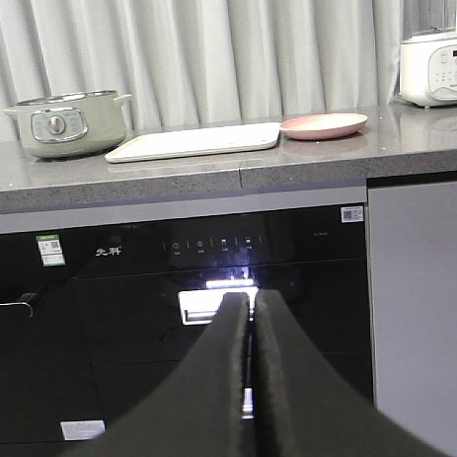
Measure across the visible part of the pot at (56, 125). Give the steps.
Physical size ≈ 24.7 cm
Edge pixels: (19, 131), (123, 117)
Apparent size = √((123 - 19)² + (131 - 117)²) = 105 px
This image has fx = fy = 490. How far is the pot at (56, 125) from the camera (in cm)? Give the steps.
Distance = focal length × physical size / apparent size = 490 × 24.7 / 105 = 115.3 cm
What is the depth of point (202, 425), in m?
0.064
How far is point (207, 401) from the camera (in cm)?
6.9
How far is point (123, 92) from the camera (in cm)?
152.3
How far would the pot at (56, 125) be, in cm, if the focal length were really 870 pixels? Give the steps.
Distance = focal length × physical size / apparent size = 870 × 24.7 / 105 = 204.7 cm
